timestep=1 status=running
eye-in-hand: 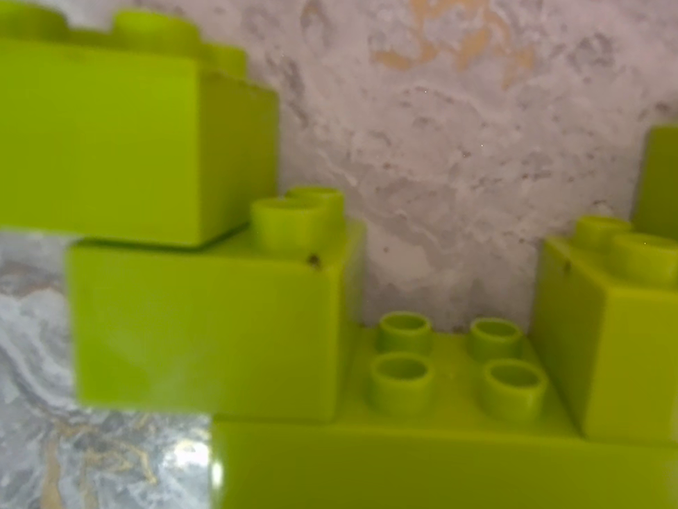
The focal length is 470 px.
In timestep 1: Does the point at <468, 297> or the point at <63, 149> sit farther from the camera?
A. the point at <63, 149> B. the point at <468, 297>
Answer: B.
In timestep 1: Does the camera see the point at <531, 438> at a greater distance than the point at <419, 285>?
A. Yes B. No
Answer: B.
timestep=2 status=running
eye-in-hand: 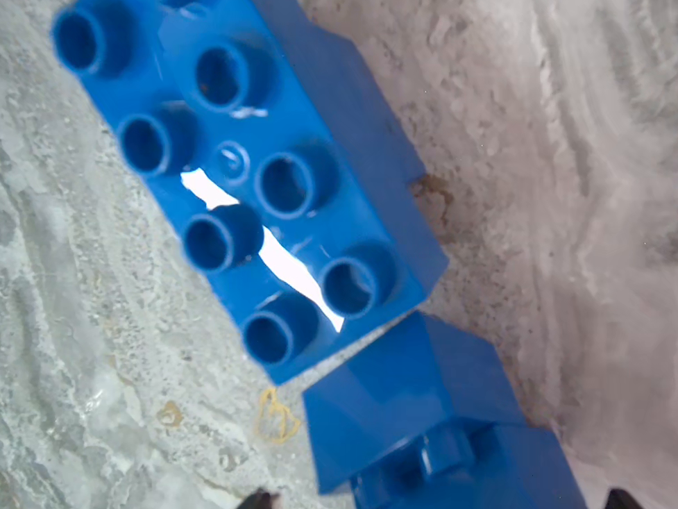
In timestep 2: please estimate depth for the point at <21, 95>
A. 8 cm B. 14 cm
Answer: B.
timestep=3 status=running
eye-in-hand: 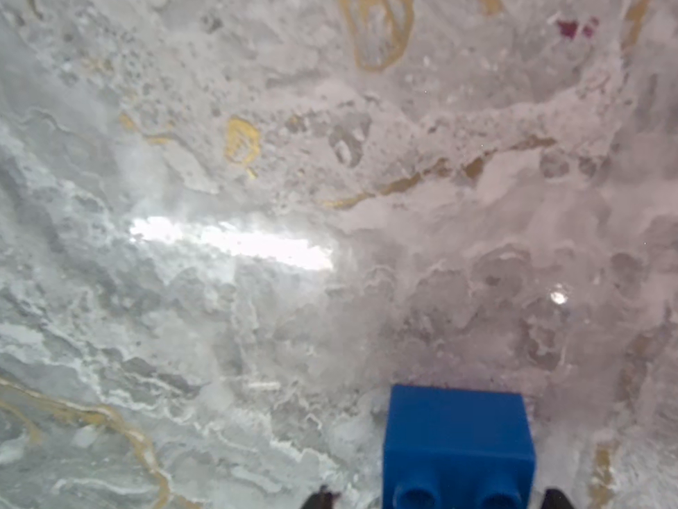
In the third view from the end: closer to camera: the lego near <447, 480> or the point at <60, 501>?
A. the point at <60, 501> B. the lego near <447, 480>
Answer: B.
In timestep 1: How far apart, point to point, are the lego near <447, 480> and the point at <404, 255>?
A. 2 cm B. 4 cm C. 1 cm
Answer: B.
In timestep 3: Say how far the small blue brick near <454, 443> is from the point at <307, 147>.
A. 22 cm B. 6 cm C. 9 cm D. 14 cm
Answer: B.
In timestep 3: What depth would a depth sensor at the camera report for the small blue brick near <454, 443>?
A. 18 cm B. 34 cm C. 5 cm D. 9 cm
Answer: D.
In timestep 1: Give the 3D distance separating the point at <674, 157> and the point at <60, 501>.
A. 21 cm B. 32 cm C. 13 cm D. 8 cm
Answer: C.
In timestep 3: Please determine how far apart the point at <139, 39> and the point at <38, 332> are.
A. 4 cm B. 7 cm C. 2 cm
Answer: B.
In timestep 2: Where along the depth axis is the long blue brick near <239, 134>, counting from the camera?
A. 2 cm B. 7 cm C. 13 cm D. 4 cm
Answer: B.
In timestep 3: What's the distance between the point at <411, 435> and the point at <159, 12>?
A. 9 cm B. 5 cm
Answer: A.
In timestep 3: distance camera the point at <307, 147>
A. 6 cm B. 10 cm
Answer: B.
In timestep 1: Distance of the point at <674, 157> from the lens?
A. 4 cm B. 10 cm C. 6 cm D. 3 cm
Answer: C.
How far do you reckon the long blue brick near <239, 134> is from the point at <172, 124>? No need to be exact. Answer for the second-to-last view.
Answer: 1 cm
